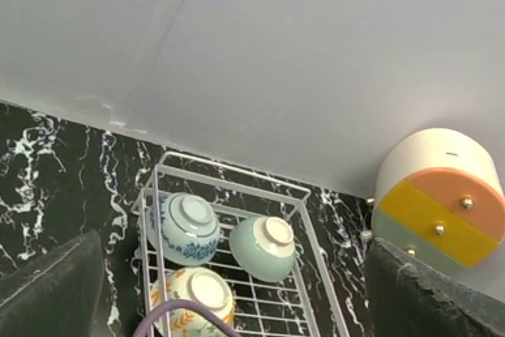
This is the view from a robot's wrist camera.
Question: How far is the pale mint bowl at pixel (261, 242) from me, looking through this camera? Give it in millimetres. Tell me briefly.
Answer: Close to 757 mm.

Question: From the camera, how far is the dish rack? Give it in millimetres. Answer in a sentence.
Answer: It's about 797 mm away.

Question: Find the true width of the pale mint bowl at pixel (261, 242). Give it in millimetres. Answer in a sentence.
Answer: It's about 96 mm across.

